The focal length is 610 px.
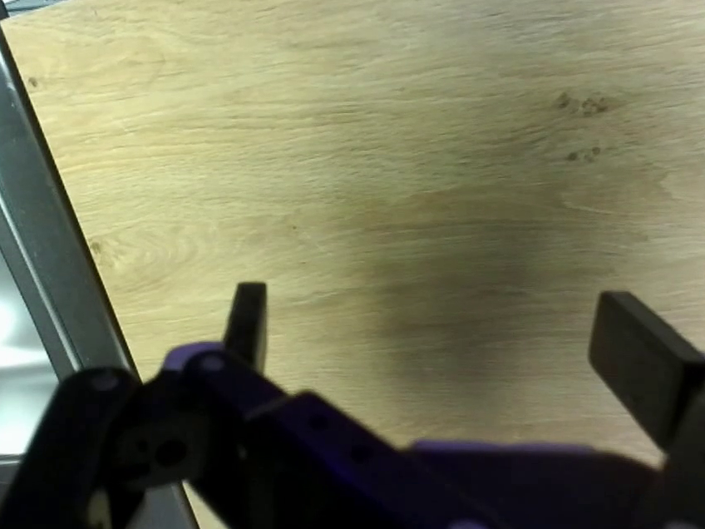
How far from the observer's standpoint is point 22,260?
1.495 feet

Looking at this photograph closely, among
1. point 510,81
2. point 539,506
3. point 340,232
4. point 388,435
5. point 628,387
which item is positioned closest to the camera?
point 539,506

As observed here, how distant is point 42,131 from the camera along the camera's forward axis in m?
0.408

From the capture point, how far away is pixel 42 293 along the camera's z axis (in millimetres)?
464

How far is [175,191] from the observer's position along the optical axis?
1.302 ft

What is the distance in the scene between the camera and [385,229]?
0.378 m

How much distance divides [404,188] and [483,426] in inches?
6.93

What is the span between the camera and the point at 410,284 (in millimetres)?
390

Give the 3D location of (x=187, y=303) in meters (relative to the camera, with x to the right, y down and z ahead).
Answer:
(-0.120, 0.028, 0.433)

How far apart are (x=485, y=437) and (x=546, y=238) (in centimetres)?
15.1

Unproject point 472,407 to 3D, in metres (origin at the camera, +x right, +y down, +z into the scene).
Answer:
(0.080, 0.096, 0.420)

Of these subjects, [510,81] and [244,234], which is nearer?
[510,81]

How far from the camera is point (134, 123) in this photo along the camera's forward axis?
0.382 m

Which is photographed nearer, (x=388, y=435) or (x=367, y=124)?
(x=367, y=124)

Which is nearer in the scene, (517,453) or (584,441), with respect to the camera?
(517,453)

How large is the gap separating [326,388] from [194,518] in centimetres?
21.1

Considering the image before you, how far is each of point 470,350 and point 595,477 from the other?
0.311 m

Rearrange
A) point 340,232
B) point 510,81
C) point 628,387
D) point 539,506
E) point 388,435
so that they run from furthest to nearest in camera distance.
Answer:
point 388,435 → point 340,232 → point 510,81 → point 628,387 → point 539,506

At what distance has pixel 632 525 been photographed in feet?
0.261

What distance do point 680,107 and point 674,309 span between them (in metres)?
0.115

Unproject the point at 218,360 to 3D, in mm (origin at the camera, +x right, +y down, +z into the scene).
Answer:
(-26, 18, 115)

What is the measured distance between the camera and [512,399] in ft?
1.348

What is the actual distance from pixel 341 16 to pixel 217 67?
81mm
